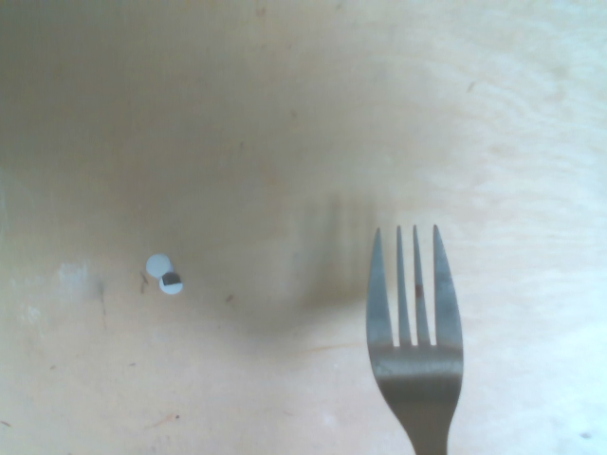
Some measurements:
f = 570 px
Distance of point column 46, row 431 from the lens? About 20.9cm.
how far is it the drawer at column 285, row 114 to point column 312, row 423 About 10.9cm.
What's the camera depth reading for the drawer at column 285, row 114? About 19.6cm.
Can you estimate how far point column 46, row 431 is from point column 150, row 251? About 7.6cm.
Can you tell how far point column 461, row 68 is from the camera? About 19.2cm.
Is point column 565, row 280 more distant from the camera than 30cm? No.
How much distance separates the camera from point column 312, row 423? About 20.4cm.
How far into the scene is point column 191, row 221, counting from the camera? About 20.1cm.
